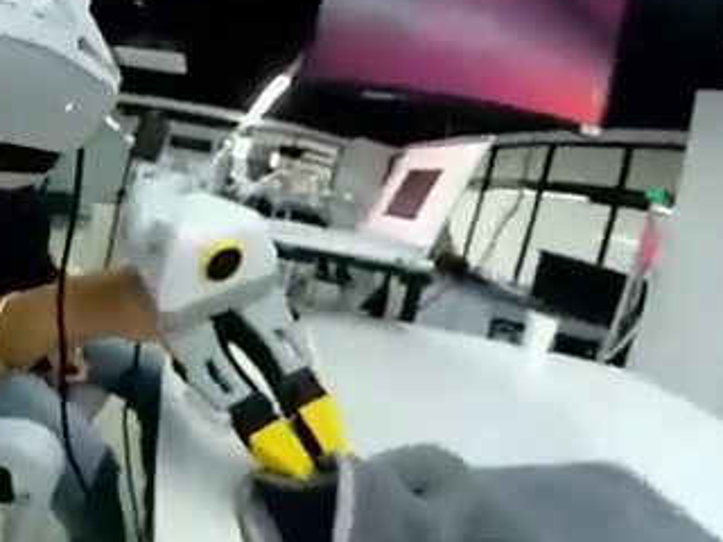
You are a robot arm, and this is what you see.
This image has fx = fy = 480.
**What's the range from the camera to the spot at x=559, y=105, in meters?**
0.725 meters

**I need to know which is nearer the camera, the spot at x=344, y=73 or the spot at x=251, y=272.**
The spot at x=251, y=272

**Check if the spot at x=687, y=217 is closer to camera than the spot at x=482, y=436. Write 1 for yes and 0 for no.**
0

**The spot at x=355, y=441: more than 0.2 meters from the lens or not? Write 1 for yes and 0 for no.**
1

